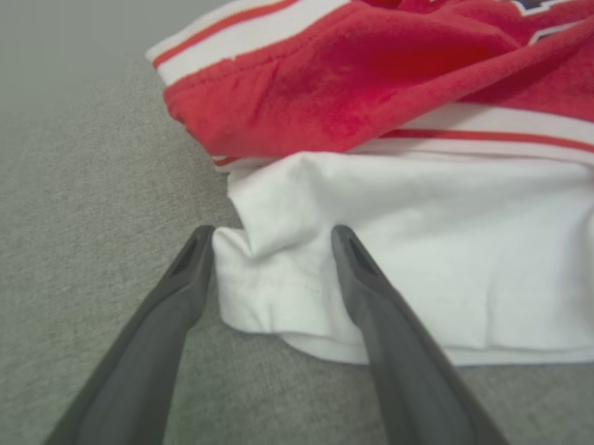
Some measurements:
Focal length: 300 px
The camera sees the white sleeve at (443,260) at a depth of 0.098 m.
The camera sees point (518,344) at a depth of 0.085 m.
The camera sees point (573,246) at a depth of 0.093 m.
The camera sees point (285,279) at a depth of 0.098 m.
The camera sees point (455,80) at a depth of 0.095 m.
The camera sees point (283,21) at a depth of 0.087 m.
